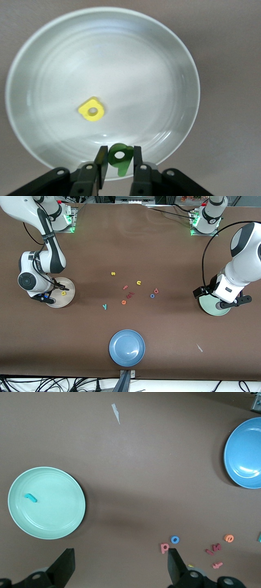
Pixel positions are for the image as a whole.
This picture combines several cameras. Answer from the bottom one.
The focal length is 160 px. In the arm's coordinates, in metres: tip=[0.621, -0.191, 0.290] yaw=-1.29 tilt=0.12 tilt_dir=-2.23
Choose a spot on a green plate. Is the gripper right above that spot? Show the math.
Green plate: pixel (61, 514)
Spot straight below the gripper: (120, 494)
Offset right in the image ≈ -0.168 m
Offset up in the image ≈ -0.049 m
Image right, in the arm's axes = (cos(yaw), sin(yaw)) = (cos(-1.29), sin(-1.29)) = (0.277, -0.961)
Image up, in the arm's axes = (-sin(yaw), cos(yaw)) = (0.961, 0.277)
Move = offset right * image right + offset up * image up = -0.168 * (0.277, -0.961) + (-0.049) * (0.961, 0.277) = (-0.094, 0.148) m
Target = tip + move = (0.621, -0.191) + (-0.094, 0.148) = (0.527, -0.043) m
Distance to move = sqrt((-0.094)^2 + 0.148^2) = 0.175 m
Lined up (within 0.02 m)? 0.175 >= 0.02, so no
